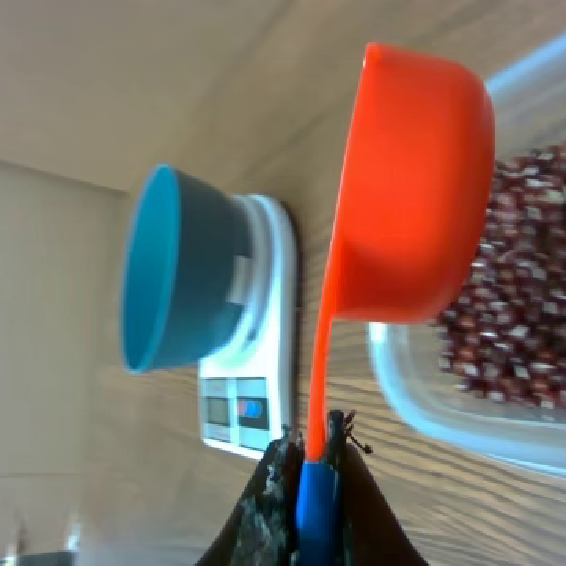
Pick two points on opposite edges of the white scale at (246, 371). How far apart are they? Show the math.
Actual size ≈ 21.2 cm
Edge pixels: (242, 454), (253, 195)
Apparent size = √((253 - 242)² + (454 - 195)²) = 259 px
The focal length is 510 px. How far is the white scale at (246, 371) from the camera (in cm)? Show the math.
Distance from the camera = focal length · actual size / apparent size = 510 · 21.2 / 259 = 41.7 cm
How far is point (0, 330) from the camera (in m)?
1.005
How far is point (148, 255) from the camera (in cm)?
47.8
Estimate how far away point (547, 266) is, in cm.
17.7
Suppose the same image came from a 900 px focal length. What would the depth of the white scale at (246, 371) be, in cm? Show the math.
Distance from the camera = focal length · actual size / apparent size = 900 · 21.2 / 259 = 73.7 cm
